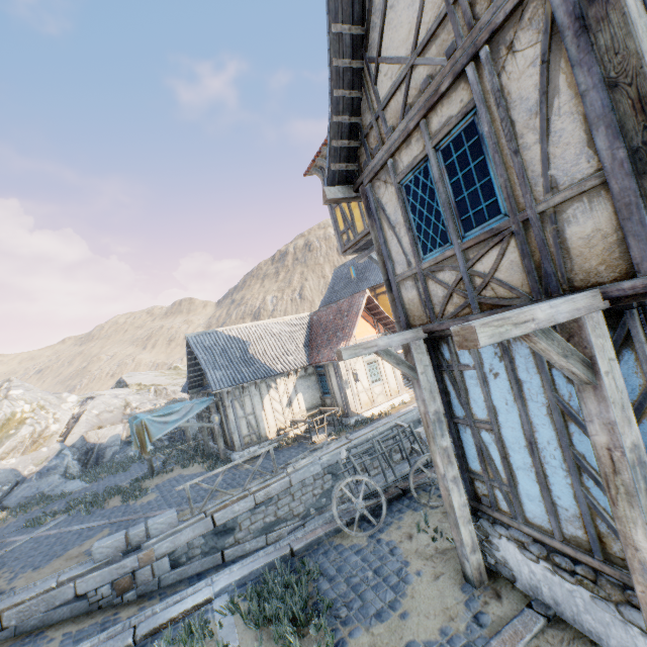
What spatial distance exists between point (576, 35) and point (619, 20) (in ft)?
0.92

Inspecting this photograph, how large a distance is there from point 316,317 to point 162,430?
10.1 metres

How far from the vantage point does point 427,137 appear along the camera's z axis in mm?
4383

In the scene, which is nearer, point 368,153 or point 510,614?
point 510,614

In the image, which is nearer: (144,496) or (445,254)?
(445,254)

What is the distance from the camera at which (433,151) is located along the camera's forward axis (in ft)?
14.3

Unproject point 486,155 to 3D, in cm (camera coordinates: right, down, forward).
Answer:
(186, -191, 368)

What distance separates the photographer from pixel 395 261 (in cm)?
568

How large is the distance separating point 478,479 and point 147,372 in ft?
134

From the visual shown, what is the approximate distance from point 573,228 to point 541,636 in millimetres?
4968

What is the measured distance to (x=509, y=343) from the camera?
4.16 meters

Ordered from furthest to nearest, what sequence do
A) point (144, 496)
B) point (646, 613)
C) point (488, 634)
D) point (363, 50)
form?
1. point (144, 496)
2. point (363, 50)
3. point (488, 634)
4. point (646, 613)

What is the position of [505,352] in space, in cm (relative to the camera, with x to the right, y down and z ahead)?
(236, 37, 418)

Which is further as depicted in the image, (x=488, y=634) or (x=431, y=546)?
(x=431, y=546)

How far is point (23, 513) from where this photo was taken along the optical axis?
1490 centimetres

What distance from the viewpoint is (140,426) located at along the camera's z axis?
1346 centimetres

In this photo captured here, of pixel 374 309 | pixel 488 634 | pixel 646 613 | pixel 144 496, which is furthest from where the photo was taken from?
pixel 374 309

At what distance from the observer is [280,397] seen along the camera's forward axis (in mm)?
16594

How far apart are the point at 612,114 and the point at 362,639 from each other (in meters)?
6.78

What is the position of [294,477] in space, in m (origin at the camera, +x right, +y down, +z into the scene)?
(-1.03, 5.52, 11.58)

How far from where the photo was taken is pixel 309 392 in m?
17.6

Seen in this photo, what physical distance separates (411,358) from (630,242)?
122 inches

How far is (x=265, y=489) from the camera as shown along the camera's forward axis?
35.8 feet
